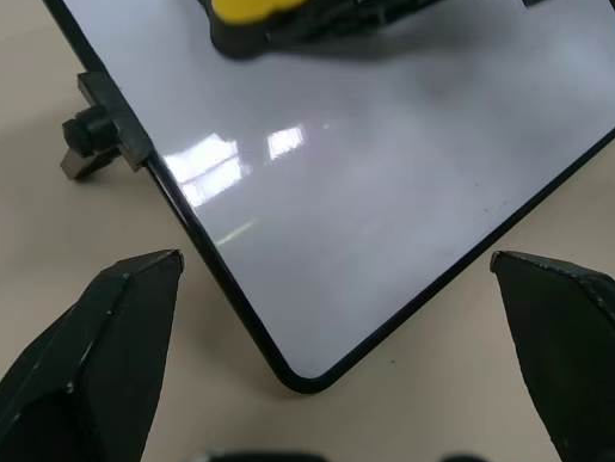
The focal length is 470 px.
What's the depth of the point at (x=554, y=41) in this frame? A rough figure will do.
24 centimetres.
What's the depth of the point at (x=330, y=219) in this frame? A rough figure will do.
17 centimetres.
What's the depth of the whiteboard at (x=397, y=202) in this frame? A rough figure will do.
19 centimetres.
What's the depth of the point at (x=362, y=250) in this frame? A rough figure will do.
18 centimetres.
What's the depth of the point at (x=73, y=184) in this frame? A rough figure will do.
22 centimetres.
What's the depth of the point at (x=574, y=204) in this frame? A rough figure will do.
22 centimetres.
